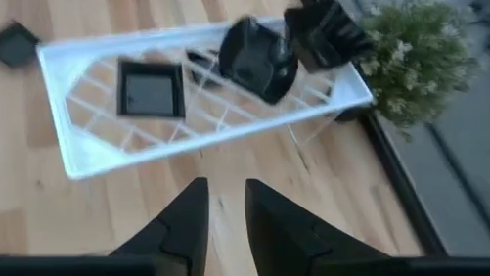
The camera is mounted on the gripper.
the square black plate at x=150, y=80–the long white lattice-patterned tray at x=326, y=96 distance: 212 millimetres
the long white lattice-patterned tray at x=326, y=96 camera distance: 375 millimetres
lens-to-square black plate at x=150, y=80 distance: 295 millimetres
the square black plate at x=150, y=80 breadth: 58 millimetres
